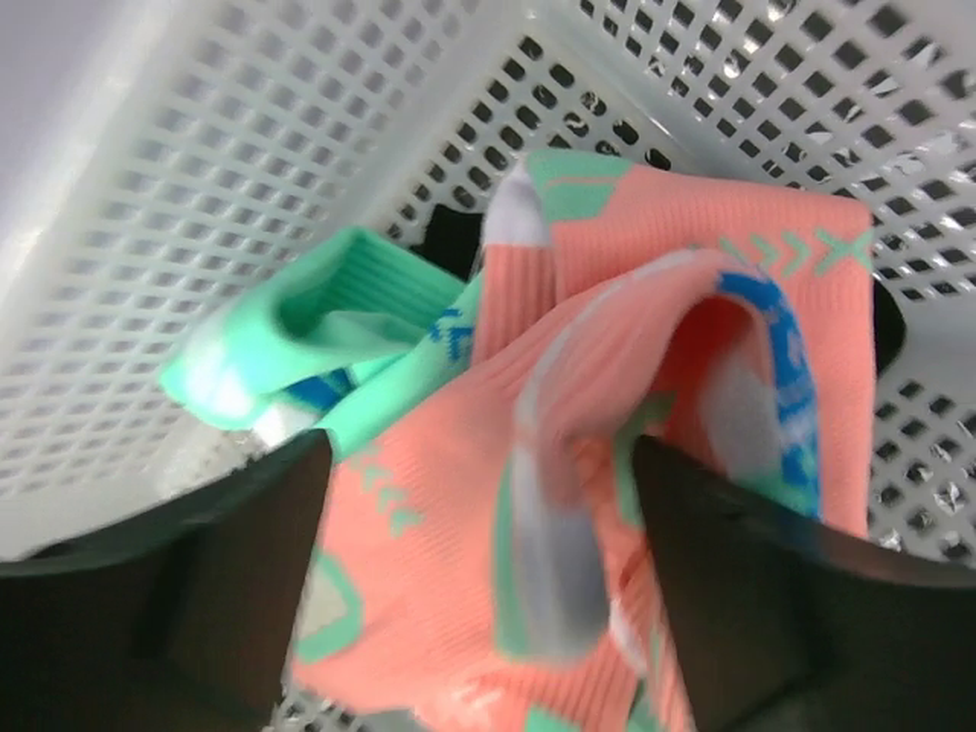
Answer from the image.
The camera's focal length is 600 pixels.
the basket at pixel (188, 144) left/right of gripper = left
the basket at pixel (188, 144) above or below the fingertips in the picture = above
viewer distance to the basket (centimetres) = 17.2
